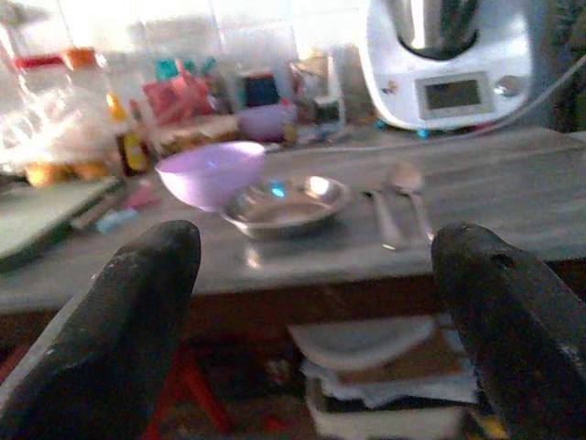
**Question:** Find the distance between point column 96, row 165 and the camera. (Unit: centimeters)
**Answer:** 66.3 centimeters.

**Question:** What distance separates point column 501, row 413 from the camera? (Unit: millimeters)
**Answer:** 72 millimeters.

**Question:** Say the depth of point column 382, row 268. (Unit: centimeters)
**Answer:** 31.4 centimeters.

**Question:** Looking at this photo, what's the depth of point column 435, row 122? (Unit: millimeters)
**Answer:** 640 millimeters.

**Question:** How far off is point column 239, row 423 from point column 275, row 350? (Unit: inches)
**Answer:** 8.5 inches.

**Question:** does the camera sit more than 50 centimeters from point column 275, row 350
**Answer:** Yep.

